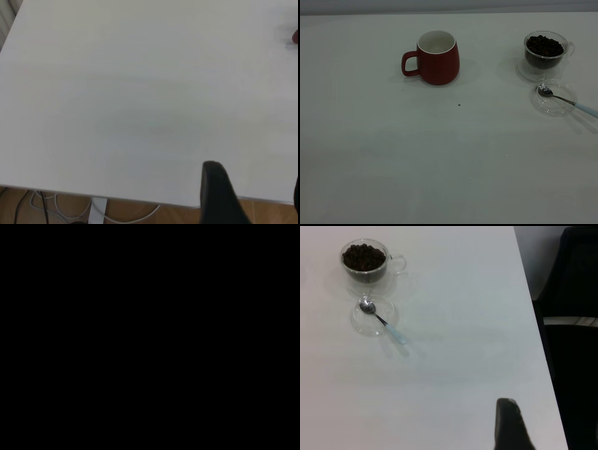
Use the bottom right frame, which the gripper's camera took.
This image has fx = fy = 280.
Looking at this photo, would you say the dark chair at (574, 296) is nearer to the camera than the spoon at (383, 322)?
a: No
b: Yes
a

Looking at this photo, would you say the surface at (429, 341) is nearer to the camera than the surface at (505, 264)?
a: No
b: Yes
b

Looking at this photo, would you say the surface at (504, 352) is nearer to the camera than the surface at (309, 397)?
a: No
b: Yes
a

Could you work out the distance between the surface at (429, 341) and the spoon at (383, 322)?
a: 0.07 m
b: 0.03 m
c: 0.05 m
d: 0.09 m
d

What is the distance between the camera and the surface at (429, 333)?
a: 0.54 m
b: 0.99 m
a

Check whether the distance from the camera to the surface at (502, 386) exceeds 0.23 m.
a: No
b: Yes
b

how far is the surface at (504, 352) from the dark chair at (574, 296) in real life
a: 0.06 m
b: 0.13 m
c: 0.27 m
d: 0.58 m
d

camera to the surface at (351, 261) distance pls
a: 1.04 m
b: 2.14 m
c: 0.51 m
c

